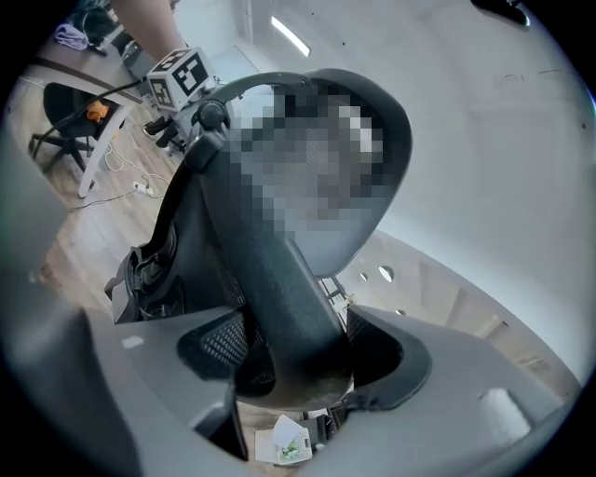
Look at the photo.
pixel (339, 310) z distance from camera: 1.53 m
